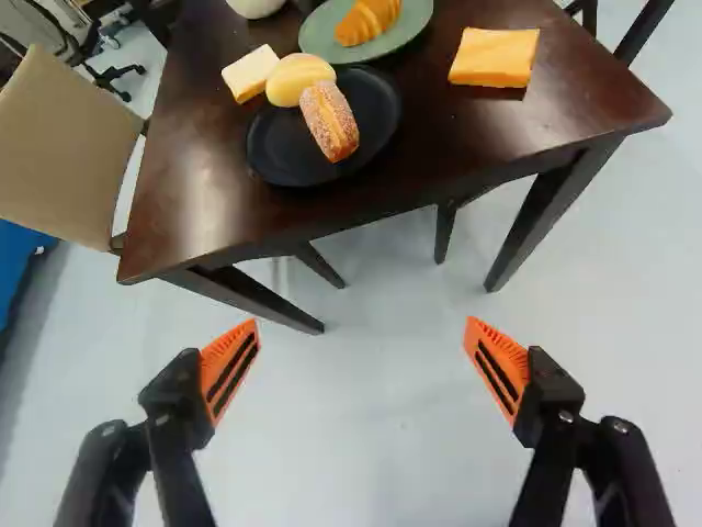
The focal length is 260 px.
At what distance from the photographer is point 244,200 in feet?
1.31

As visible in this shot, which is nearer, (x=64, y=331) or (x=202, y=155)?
(x=202, y=155)

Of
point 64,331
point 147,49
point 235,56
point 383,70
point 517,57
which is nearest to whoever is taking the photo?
point 517,57

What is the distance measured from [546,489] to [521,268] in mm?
1070

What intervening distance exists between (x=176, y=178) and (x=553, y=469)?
0.58 meters

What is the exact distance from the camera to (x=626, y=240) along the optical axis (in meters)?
0.95

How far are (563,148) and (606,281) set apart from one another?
0.87 m

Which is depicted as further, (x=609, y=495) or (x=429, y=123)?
(x=429, y=123)

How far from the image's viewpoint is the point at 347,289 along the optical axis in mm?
1107

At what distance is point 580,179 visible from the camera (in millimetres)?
427

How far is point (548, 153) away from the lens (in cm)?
33.3

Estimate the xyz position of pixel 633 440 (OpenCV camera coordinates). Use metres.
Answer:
(0.101, 0.062, 0.094)

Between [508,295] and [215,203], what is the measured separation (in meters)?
0.97

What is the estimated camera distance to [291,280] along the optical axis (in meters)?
1.18

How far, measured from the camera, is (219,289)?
52.2 cm

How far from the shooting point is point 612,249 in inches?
37.52

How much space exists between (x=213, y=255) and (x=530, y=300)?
101.5cm

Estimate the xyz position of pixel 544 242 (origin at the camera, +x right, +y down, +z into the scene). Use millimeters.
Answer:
(705, -125, 1010)

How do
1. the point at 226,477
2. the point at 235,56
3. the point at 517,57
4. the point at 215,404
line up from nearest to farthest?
the point at 215,404 → the point at 517,57 → the point at 235,56 → the point at 226,477

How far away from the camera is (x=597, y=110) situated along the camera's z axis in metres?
0.33

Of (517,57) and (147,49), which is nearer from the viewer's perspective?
(517,57)

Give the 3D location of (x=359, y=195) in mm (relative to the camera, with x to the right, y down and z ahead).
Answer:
(-4, -107, 358)

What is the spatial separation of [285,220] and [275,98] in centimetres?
21.3
